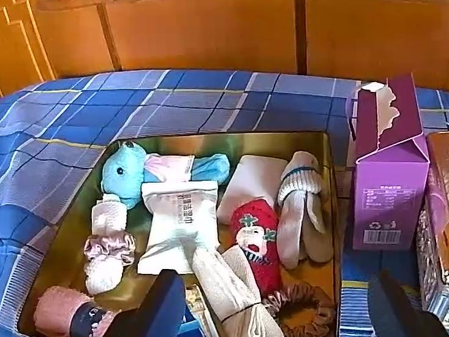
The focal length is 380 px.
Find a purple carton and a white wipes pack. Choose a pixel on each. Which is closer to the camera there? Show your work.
Purple carton: at (388, 163), depth ≈ 27.8 cm
White wipes pack: at (177, 228), depth ≈ 34.9 cm
Compare the depths: 27.8 < 34.9
Closer: purple carton
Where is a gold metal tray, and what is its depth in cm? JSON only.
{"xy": [333, 212], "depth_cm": 35.3}
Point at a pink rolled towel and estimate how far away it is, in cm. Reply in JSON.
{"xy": [64, 314], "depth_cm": 27.4}
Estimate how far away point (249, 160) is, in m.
0.441
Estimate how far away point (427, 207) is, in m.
0.290
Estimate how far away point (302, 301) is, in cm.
31.8
